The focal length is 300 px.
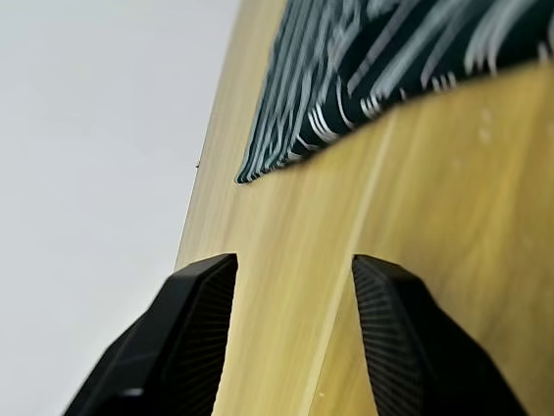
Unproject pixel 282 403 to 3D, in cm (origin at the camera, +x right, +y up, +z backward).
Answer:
(0.4, -12.2, -17.6)

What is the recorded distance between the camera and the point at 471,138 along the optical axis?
0.376ft

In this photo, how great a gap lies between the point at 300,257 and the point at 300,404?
0.088 m

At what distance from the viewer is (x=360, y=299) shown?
92mm

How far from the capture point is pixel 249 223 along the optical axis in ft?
1.035

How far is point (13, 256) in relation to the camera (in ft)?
2.173

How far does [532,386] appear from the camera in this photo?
76 millimetres

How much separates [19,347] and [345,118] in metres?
0.893

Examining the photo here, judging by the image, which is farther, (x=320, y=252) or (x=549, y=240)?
(x=320, y=252)

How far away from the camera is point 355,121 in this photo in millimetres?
170

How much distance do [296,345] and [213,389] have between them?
117 millimetres

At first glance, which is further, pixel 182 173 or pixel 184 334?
pixel 182 173

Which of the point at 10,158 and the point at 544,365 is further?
the point at 10,158

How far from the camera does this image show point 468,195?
0.110m

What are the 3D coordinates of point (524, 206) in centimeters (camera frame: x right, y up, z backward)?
(7.9, 0.0, -9.3)

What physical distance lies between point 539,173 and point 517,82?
36 millimetres

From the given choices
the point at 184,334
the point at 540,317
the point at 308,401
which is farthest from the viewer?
the point at 308,401

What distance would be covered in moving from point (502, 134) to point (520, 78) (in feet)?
0.068

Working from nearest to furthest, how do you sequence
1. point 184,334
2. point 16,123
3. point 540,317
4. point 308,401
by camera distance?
point 184,334 < point 540,317 < point 308,401 < point 16,123

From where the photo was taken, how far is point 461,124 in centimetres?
11.9

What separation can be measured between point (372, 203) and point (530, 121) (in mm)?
68

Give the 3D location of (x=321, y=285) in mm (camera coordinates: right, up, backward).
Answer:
(26, -46, -173)

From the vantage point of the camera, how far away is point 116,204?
0.727 metres
